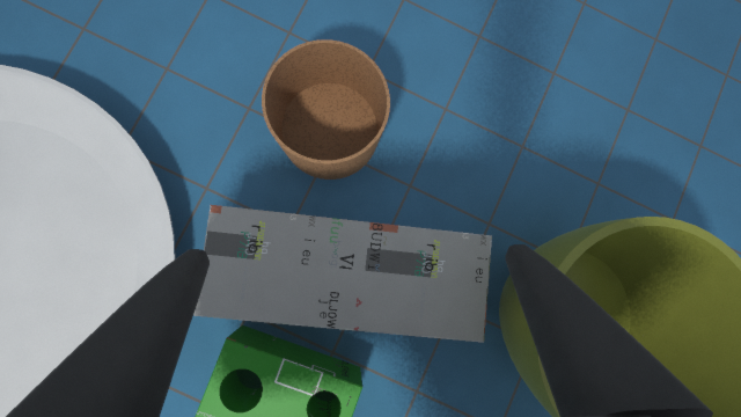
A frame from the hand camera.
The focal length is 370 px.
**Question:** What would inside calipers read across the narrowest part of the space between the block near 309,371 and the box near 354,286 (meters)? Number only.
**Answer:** 0.011

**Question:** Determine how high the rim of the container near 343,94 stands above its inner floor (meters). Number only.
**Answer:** 0.042

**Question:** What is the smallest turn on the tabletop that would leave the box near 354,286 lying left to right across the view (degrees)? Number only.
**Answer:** 6

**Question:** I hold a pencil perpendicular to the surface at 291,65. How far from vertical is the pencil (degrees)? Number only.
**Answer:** 89

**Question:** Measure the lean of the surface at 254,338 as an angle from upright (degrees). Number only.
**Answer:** 0

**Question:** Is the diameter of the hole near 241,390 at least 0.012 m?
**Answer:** Yes.

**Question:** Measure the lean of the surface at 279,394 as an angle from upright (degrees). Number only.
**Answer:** 90

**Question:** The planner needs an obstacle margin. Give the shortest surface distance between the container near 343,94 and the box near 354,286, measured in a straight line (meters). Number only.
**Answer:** 0.023

